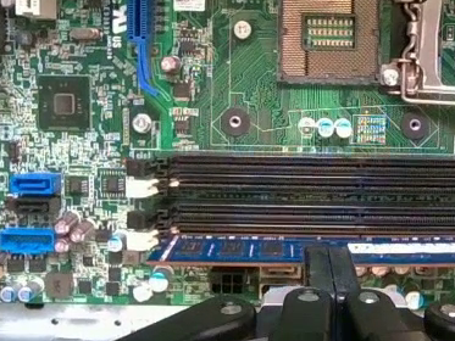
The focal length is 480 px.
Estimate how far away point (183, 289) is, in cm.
20.8
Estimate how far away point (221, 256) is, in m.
0.180
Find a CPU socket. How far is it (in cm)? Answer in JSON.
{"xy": [326, 32], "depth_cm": 19.9}
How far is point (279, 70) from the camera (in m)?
0.198
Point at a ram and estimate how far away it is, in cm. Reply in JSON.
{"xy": [245, 247], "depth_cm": 18.6}
